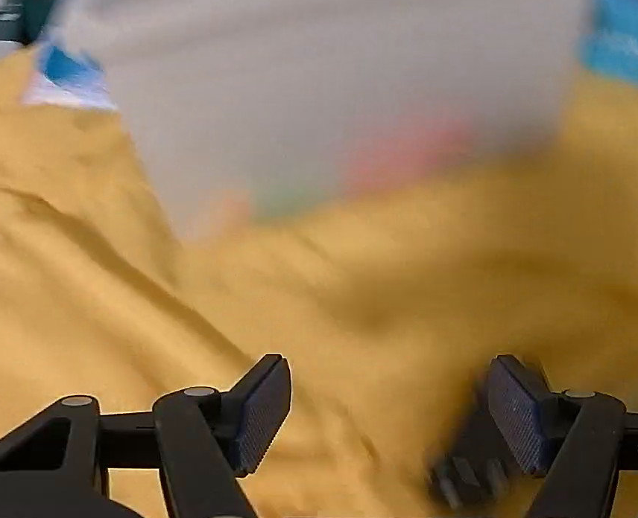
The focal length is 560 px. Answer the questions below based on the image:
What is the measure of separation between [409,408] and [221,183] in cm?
14.2

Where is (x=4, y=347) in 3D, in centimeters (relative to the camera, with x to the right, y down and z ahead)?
(-16.4, 4.6, 25.4)

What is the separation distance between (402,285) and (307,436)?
3.53 inches

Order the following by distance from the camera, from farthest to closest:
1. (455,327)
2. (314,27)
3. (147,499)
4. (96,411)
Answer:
(455,327)
(314,27)
(147,499)
(96,411)

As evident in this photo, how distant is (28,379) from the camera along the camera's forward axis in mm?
243

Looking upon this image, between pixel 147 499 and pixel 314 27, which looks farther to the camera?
pixel 314 27

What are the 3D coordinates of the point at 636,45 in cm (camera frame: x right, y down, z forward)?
(24.5, -16.8, 35.9)

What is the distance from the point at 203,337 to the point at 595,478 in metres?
0.21

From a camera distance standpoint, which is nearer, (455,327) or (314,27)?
(314,27)

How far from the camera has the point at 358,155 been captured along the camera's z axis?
28.4cm

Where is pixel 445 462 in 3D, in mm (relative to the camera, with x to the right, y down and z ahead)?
(45, 76, 192)

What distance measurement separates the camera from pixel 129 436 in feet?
0.31

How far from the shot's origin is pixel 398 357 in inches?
9.45

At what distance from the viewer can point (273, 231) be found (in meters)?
0.30

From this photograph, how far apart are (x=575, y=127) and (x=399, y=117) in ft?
0.48

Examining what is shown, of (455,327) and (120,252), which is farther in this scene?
(120,252)

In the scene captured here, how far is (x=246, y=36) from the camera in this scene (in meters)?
0.22

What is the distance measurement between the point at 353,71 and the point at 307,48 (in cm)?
2.6

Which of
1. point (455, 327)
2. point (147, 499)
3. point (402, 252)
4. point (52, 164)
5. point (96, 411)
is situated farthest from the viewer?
point (52, 164)

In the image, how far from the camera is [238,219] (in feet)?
0.97

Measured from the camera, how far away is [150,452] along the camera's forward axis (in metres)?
0.10

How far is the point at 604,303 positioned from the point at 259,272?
0.17m

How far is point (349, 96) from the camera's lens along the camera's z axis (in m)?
0.26
